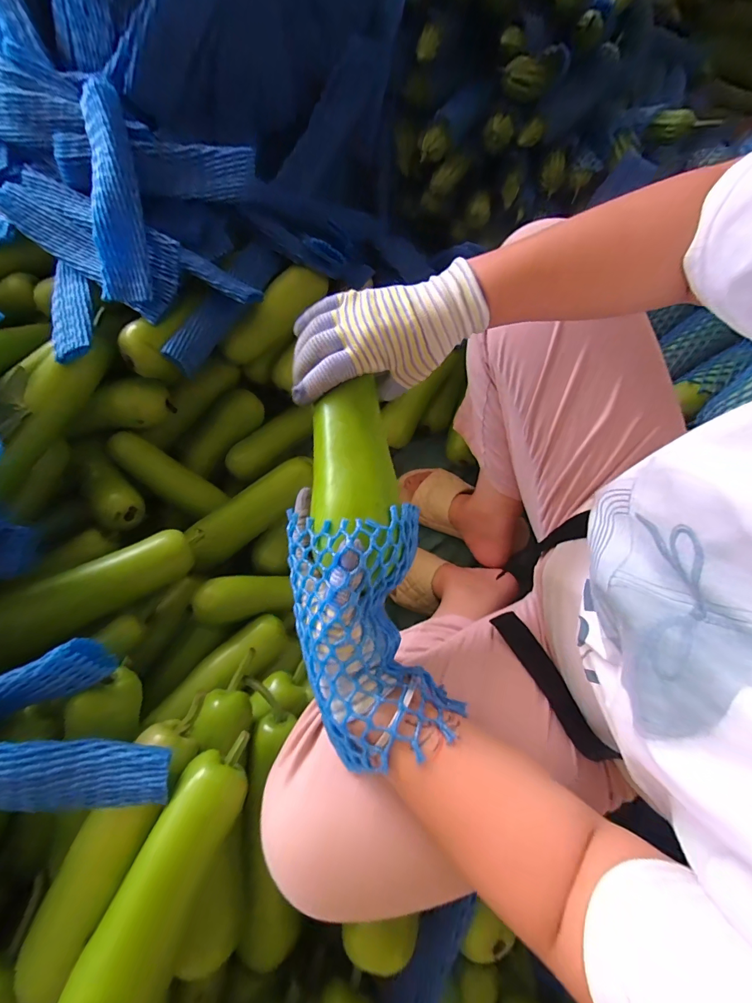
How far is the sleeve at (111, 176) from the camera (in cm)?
46.2
